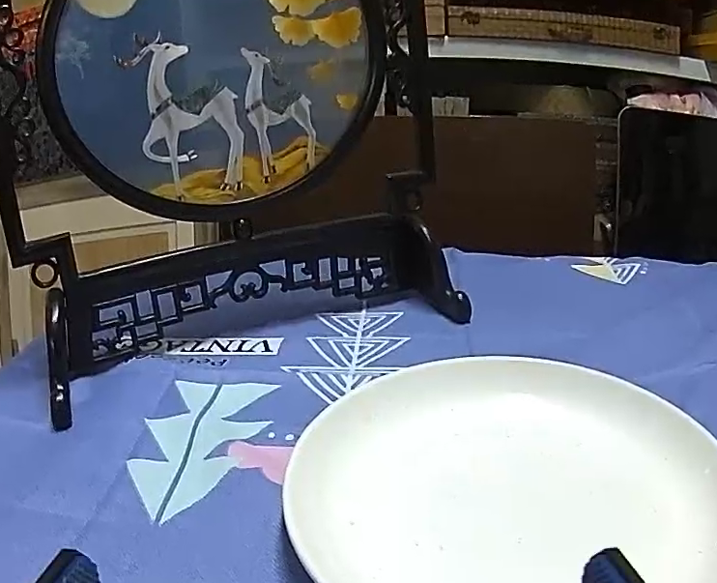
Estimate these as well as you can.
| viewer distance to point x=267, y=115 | 19.8 inches |
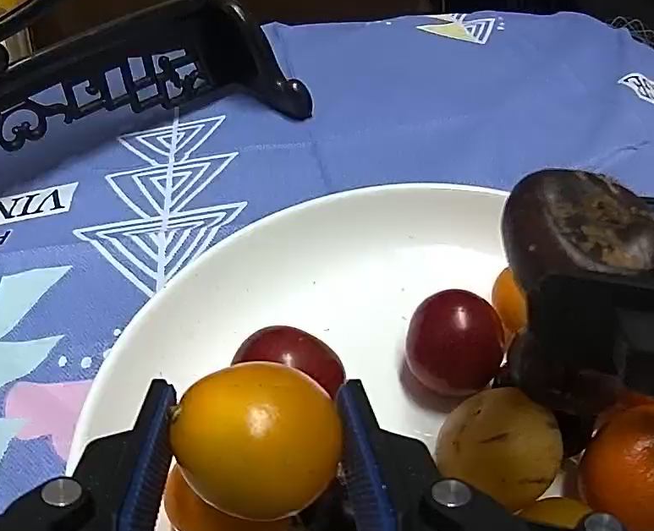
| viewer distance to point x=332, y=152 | 13.3 inches |
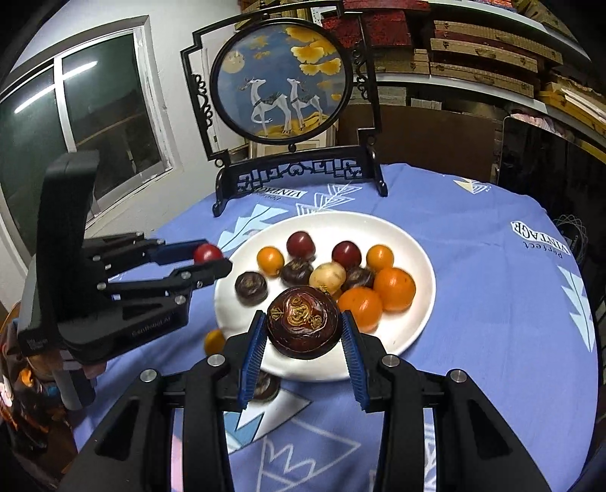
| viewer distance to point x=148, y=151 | 41.9 inches |
